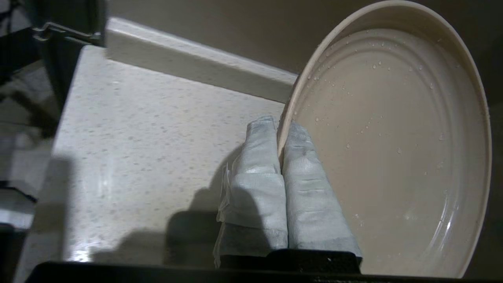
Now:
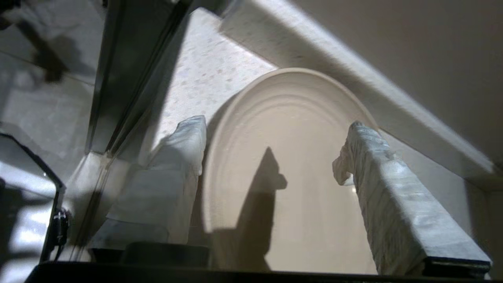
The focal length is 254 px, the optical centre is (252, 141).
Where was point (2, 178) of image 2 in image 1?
[11, 224]
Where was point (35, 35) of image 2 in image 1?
[27, 101]
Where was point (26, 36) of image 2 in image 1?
[20, 104]
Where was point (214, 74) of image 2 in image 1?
[104, 86]
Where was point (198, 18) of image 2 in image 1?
[87, 52]
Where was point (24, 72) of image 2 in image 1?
[22, 134]
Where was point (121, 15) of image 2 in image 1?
[56, 64]
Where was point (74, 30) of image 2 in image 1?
hidden
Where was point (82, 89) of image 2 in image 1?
hidden
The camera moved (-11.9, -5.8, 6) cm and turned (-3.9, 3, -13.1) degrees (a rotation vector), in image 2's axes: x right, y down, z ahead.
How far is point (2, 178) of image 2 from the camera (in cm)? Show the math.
Same point in image 1: (11, 224)
Lens distortion: small
Without the rotation = (11, 224) rotated by (3.9, -3, 13.1) degrees = (-24, 149)
Parallax in y = 149 − 178 = -29 px
Pixels from centre = 149 − 141 = 8 px
Depth = (focal length × move down − pixels from centre × move ahead) ÷ parallax = (254 × (-5.8) − 8 × 6) ÷ (-29) = (-1473.2 − 48) ÷ (-29) = -1521.2 ÷ (-29) = 52.5 cm
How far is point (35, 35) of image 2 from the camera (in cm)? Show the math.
Same point in image 1: (27, 101)
Lens distortion: small
Without the rotation = (27, 101) rotated by (3.9, -3, 13.1) degrees = (15, 25)
Parallax in x = 15 − 35 = -20 px
Pixels from centre = 15 − 252 = -237 px
Depth = (focal length × move right − pixels from centre × move ahead) ÷ parallax = (254 × (-11.9) − (-237) × 6) ÷ (-20) = (-3022.6 − (-1422)) ÷ (-20) = -1600.6 ÷ (-20) = 80.0 cm
